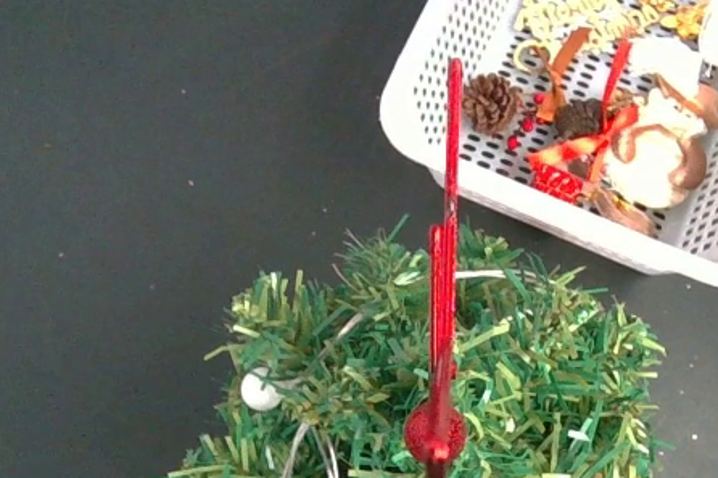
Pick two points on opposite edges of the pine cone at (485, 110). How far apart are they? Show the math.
Real size ≈ 4.4 cm
Edges: (476, 129), (502, 77)
Apparent size = sqrt((502 - 476)^2 + (129 - 77)^2) = 58 px
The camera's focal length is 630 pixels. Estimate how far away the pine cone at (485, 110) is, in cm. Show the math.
Depth = focal length * real size / apparent size = 630 * 4.4 / 58 = 47.8 cm
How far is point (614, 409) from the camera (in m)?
0.200
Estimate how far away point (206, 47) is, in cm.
51.5
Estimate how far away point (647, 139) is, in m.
0.493
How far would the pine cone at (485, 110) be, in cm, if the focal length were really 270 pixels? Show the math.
Depth = focal length * real size / apparent size = 270 * 4.4 / 58 = 20.5 cm
